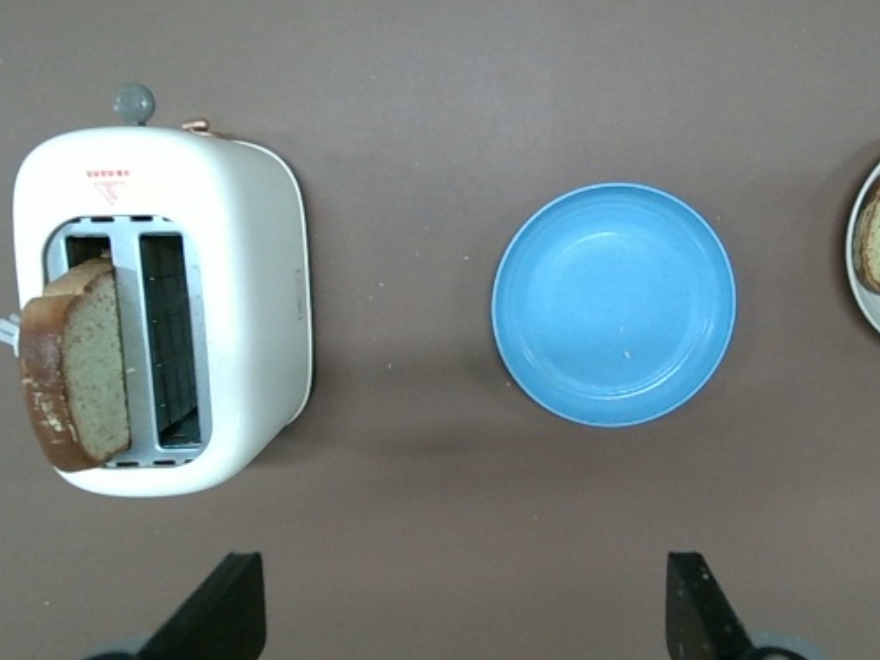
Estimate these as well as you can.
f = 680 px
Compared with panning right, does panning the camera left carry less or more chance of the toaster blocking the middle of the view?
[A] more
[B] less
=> [A]
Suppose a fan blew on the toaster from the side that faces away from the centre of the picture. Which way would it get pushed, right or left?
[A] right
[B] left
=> [A]
